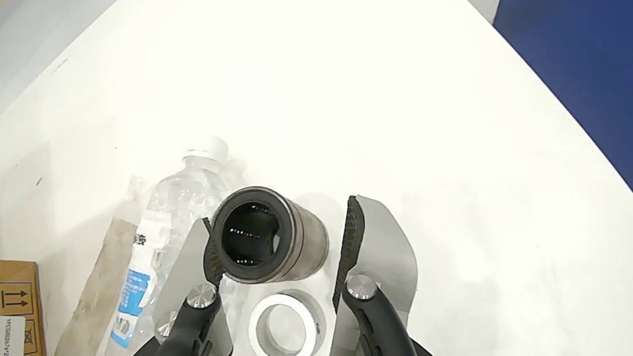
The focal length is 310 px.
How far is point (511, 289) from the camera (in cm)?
18.0
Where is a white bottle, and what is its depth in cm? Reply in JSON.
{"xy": [190, 195], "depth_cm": 21.6}
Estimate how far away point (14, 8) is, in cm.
184.5
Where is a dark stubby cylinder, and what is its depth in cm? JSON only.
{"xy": [264, 238], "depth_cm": 18.5}
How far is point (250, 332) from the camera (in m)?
0.21
